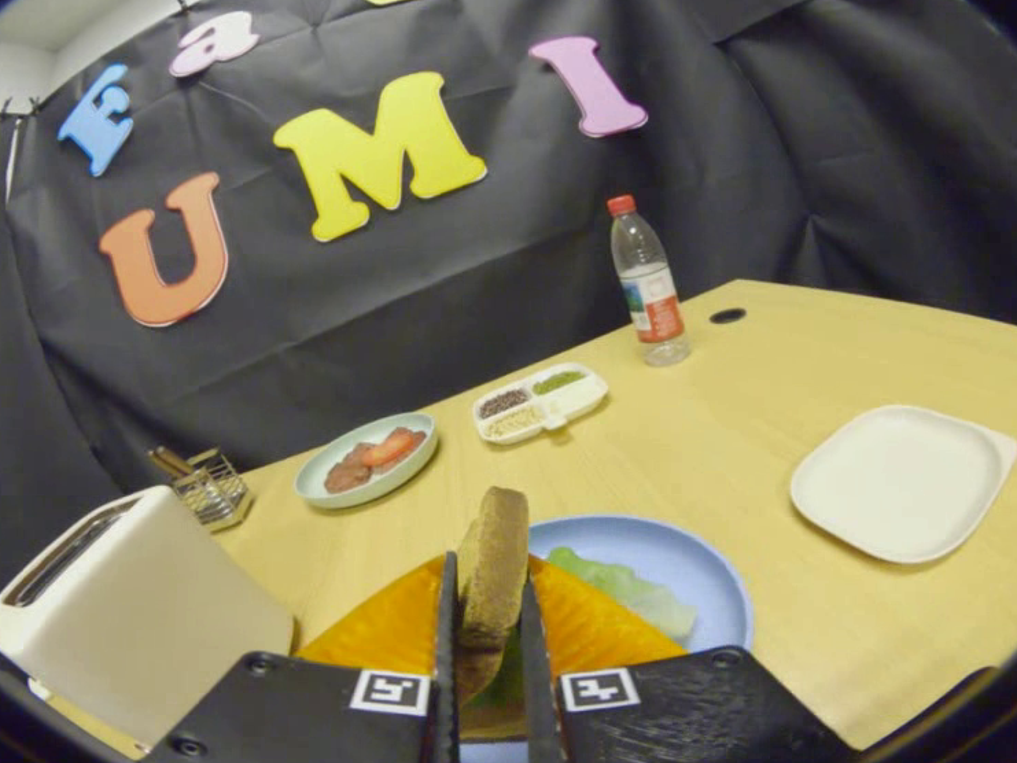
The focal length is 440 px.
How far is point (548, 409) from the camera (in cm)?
51.6
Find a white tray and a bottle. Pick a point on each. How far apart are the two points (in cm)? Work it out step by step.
White tray: at (560, 405), depth ≈ 51.8 cm
Bottle: at (640, 258), depth ≈ 49.8 cm
Gap across the image ≈ 22.3 cm
Depth gap = 51.8 - 49.8 = 2.0 cm
Distance = sqrt(gap across the image^2 + depth gap^2) = sqrt(22.3^2 + 2.0^2) = 22.4 cm
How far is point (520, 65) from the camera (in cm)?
72.5
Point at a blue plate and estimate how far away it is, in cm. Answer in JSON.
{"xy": [670, 556], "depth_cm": 21.6}
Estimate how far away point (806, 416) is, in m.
0.324
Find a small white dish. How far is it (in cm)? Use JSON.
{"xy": [310, 480], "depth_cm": 53.2}
